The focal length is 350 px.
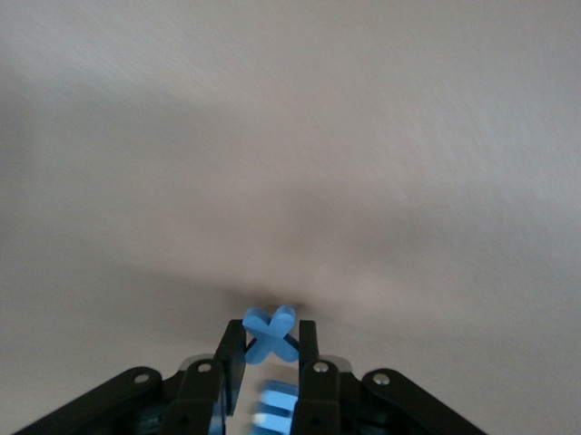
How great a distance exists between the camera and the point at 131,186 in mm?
152

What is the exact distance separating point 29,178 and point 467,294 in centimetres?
20.3

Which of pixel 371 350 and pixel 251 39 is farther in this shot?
pixel 371 350

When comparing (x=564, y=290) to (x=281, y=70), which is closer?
(x=281, y=70)

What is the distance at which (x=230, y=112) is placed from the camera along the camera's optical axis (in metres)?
0.145

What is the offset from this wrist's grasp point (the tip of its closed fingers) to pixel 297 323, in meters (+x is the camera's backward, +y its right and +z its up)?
(-0.002, 0.012, 0.014)

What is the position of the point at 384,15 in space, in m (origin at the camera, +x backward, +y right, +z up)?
(-0.136, 0.036, 0.080)

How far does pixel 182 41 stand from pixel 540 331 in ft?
0.676

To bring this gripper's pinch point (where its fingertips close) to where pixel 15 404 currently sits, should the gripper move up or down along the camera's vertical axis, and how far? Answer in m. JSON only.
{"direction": "down", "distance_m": 0.031}

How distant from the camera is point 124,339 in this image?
0.555ft

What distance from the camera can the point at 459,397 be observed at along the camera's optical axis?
175 millimetres

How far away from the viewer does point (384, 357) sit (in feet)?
0.558

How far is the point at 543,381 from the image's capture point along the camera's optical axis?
0.172m

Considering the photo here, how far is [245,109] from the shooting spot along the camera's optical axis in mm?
145

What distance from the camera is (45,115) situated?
146mm

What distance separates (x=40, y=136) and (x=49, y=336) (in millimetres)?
95

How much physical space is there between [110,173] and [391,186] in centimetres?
12.1

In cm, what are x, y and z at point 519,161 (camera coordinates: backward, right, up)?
(-14.8, 9.6, 2.5)

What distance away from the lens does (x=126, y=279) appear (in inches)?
6.38

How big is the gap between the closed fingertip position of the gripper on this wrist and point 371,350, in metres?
0.048

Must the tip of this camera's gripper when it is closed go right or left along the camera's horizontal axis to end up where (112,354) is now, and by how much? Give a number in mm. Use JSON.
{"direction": "left", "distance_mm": 79}

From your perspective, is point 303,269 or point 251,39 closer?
point 251,39

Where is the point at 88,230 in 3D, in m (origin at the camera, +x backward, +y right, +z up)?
(-0.157, -0.092, -0.004)

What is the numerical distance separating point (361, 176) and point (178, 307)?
104 mm

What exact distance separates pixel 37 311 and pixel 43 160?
0.238 ft
